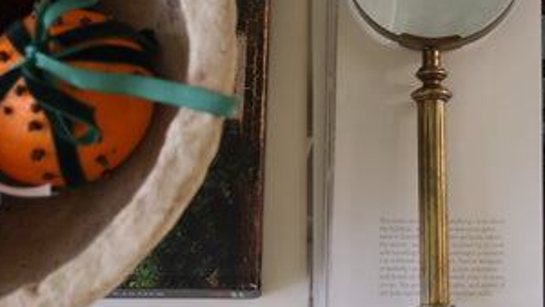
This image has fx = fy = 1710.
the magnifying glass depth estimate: 85 centimetres
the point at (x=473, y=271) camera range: 85 centimetres
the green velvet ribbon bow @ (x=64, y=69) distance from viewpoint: 72 centimetres
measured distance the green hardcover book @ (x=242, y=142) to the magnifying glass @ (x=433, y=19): 11 centimetres
